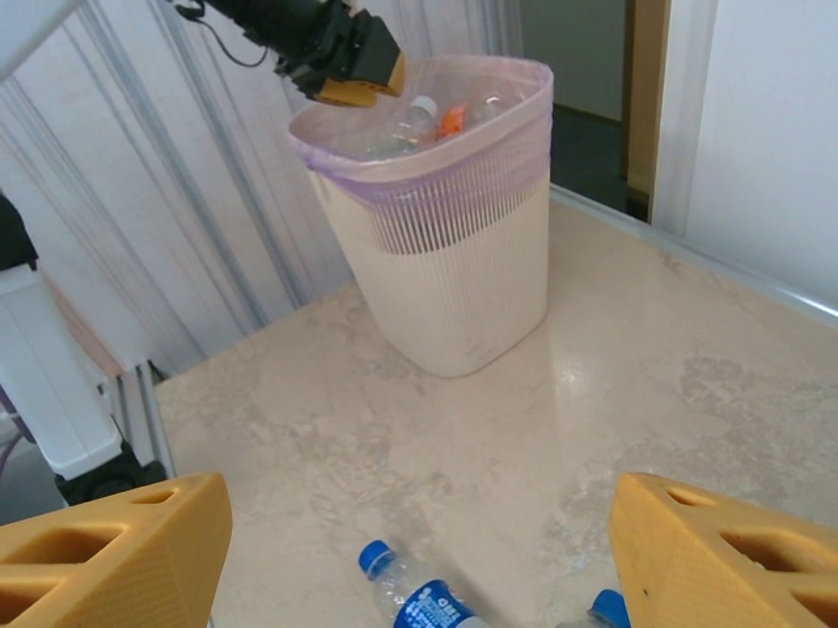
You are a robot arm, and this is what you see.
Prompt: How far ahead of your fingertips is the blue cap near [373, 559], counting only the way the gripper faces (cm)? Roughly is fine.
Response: 23 cm

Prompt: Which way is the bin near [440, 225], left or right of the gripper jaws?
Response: right

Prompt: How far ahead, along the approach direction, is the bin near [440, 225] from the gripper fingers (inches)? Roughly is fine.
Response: 16 in

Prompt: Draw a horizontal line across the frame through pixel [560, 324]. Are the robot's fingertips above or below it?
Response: below

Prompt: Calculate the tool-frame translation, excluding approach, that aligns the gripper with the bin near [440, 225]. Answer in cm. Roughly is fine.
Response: 2 cm right; 7 cm down

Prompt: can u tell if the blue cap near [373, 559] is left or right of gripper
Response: left

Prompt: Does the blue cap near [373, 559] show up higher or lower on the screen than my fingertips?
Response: lower

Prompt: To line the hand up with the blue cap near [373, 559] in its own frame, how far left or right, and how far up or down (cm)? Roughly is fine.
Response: 4 cm left; 32 cm down

